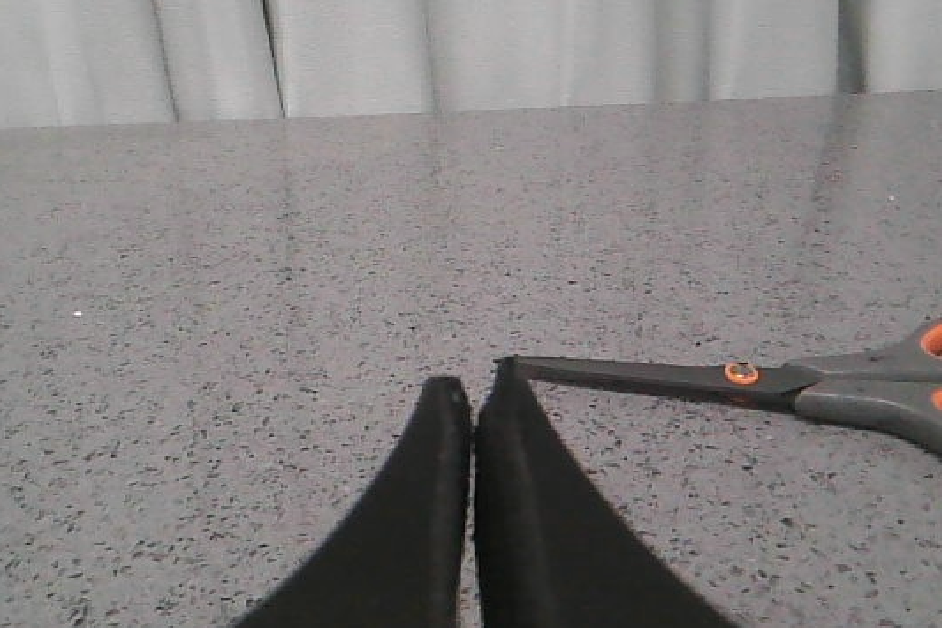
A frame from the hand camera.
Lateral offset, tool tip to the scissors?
137mm to the right.

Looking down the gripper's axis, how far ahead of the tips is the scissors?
About 134mm.

